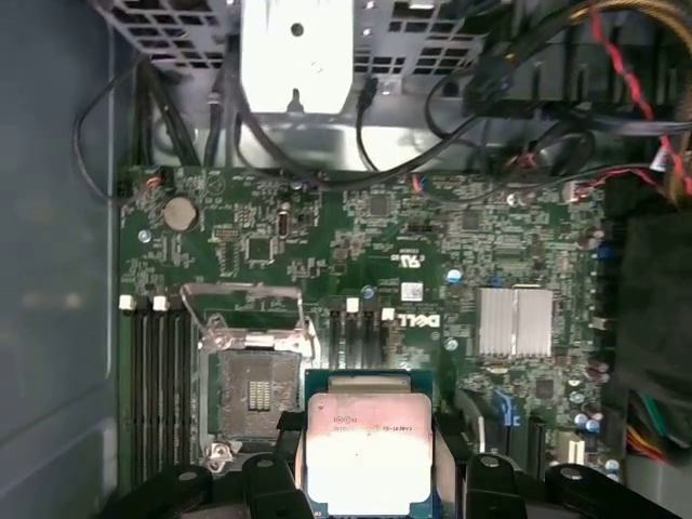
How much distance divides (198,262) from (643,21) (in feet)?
0.856

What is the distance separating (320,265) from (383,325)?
0.055m

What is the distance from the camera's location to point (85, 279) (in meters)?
0.239

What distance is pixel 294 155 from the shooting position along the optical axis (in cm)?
27.9

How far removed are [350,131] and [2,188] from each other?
18.7cm

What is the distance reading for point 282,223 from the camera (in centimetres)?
25.7

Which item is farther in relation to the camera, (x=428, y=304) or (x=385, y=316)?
(x=428, y=304)

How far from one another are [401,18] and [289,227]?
0.427 ft

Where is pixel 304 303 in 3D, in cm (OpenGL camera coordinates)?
(-2.6, -2.4, -27.0)

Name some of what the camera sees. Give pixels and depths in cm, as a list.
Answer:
- socket (253, 378): 26.9 cm
- finned silver heatsink (515, 321): 26.5 cm

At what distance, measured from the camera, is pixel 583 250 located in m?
0.270

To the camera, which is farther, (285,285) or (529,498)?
(285,285)

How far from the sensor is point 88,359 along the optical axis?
0.243 meters

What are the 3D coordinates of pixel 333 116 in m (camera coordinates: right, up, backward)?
(-0.005, 0.066, -0.188)

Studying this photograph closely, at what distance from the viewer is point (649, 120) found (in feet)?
0.574

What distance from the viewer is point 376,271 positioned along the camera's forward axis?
27.0 cm

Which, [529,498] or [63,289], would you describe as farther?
[63,289]

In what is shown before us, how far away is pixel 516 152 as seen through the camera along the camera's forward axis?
266mm
